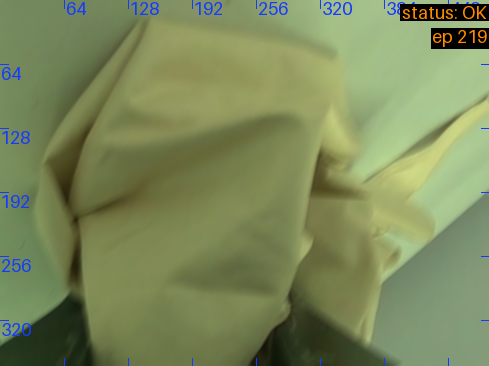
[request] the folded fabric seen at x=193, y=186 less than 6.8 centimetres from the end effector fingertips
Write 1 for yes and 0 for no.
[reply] 1
